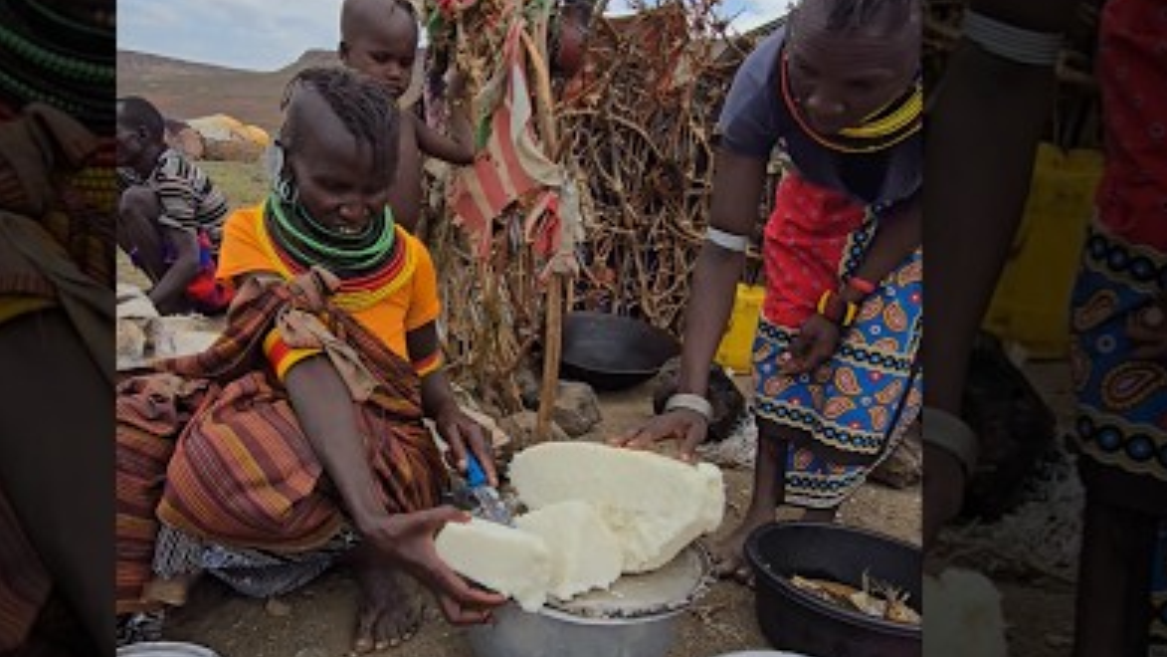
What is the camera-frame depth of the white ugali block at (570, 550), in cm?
124.0
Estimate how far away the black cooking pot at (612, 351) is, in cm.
176.9
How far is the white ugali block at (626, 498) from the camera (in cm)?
134.6
